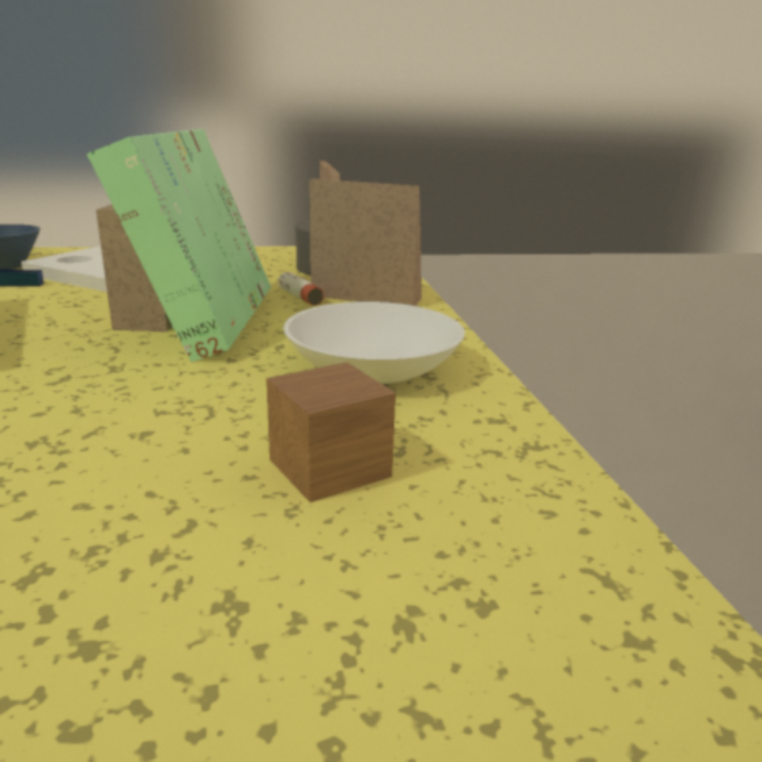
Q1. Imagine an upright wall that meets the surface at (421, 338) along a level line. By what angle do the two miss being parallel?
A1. 47°.

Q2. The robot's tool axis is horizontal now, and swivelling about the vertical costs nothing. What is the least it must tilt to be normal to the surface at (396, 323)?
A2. 40°.

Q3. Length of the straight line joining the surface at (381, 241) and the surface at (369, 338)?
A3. 13 centimetres.

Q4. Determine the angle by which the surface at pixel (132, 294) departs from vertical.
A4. 0°.

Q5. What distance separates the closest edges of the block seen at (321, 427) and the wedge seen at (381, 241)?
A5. 27 centimetres.

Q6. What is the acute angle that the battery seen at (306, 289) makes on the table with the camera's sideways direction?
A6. 58°.

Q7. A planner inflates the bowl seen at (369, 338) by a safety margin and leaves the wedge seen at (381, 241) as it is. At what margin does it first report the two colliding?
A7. 9 centimetres.

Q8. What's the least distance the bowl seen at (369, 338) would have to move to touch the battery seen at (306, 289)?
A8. 10 centimetres.

